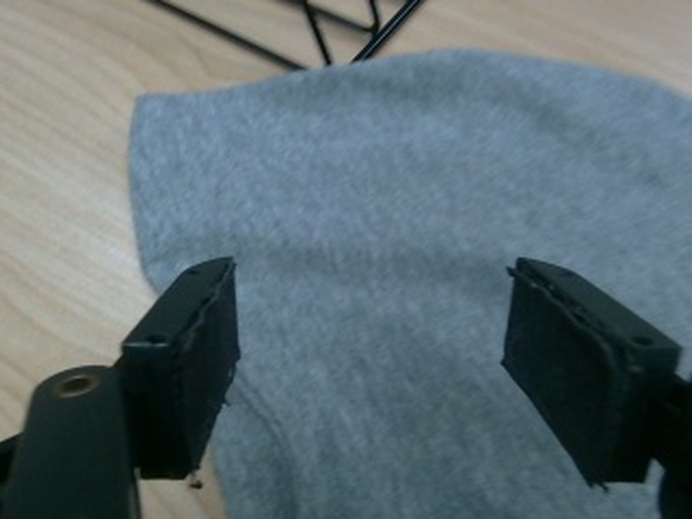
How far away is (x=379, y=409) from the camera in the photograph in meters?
0.13

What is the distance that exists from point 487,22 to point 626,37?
0.06 m

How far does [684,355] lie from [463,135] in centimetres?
9.7

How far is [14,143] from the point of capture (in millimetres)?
168

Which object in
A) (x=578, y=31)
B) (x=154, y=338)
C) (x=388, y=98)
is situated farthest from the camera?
(x=578, y=31)

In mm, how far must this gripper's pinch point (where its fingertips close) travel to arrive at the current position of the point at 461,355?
41

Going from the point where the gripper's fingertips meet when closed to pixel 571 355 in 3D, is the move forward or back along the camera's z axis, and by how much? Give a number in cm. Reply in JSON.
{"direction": "back", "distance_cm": 3.3}

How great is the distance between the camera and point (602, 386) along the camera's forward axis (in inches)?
2.81

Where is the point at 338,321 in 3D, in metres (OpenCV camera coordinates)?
(-0.002, 0.018, 0.139)

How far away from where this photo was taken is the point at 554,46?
197mm

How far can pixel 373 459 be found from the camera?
0.12 meters

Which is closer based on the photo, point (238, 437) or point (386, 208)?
point (238, 437)

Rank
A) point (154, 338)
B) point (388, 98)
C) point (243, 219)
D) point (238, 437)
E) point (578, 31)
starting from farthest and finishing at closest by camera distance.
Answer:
point (578, 31) > point (388, 98) > point (243, 219) > point (238, 437) > point (154, 338)

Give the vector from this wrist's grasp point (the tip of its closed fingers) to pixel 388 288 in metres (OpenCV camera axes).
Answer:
(0.007, 0.000, 0.031)

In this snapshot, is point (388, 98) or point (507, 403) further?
point (388, 98)

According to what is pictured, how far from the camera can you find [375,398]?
0.425 ft

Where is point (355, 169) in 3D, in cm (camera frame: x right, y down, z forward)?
(0.3, -3.1, 16.3)

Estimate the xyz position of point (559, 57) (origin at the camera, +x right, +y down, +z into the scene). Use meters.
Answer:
(0.087, -0.083, 0.195)

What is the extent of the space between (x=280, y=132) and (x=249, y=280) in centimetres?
5.7

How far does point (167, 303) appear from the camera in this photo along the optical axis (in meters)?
0.08

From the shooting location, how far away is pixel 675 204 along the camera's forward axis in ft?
0.52

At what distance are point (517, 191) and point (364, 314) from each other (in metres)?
0.07

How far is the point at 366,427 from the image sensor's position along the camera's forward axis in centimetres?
12.6

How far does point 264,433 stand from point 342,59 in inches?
5.74

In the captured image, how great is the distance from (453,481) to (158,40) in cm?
19.7

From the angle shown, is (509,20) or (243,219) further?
(509,20)

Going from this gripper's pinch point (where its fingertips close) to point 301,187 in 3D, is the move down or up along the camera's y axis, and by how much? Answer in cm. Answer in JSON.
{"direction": "up", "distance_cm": 3.3}
